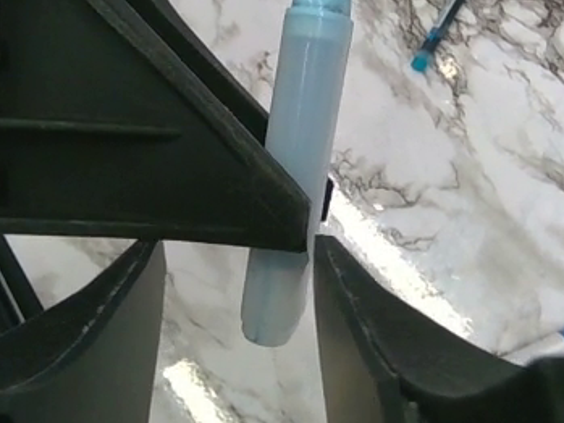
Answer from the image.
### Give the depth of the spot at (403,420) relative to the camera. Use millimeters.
52

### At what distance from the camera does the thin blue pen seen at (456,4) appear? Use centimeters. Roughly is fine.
41

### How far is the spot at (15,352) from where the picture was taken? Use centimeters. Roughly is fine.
8

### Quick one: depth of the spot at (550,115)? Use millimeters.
382

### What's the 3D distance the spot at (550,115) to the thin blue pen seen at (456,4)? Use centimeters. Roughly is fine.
10

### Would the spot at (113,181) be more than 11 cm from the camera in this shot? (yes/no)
yes

